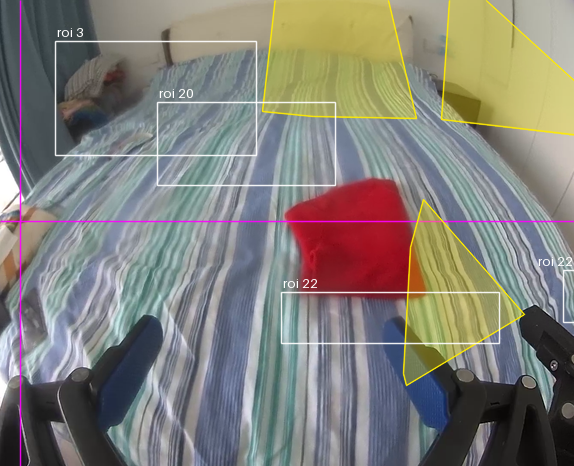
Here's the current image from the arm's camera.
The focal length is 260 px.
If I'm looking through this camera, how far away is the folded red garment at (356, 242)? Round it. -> 0.39 m.
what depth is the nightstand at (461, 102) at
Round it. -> 1.24 m.
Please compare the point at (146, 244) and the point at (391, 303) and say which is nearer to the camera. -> The point at (391, 303).
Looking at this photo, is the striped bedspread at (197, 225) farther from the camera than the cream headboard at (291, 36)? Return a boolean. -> False
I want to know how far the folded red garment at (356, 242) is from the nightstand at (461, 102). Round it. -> 1.56 m.
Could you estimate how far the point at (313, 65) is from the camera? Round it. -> 1.26 m.
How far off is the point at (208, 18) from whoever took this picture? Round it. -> 1.28 m.
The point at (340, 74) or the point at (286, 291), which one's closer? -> The point at (286, 291).
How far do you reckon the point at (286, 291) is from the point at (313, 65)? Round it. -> 1.36 m.
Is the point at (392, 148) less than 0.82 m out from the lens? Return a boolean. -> True
